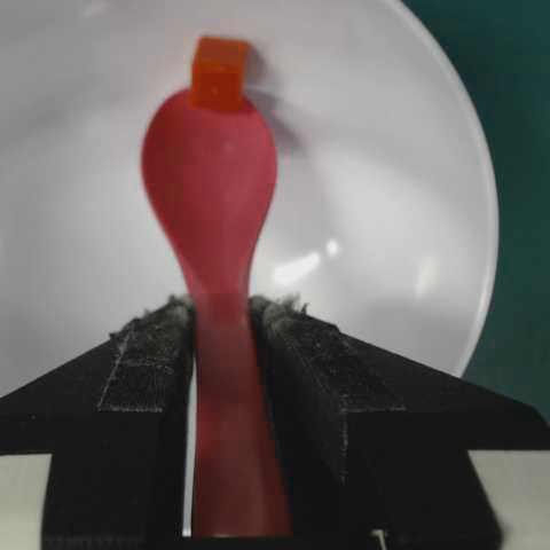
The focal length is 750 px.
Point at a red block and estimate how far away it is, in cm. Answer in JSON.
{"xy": [219, 72], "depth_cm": 19.4}
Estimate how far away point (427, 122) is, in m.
0.192
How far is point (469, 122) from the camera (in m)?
0.179
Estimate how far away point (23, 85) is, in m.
0.208
